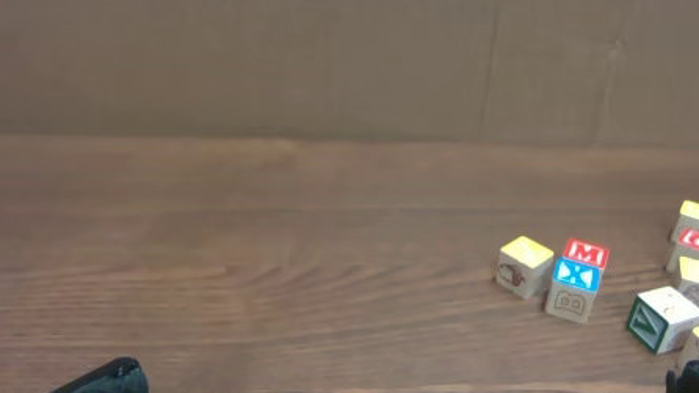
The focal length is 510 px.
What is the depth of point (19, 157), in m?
0.523
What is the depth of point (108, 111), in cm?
57.2
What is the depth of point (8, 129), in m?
0.575
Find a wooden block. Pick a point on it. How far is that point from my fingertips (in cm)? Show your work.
Where the fingertips would meet: pixel (399, 387), depth ≈ 9.5 cm
Wooden block: pixel (665, 315), depth ≈ 32.6 cm
Ahead = object depth − fingertip depth = 32.6 − 9.5 = 23.1 cm
Right of the fingertips ≈ 16.9 cm
Down from the fingertips ≈ 3.6 cm
Distance = √(ahead² + right² + down²) = √(23.1² + 16.9² + 3.6²) = 28.8 cm
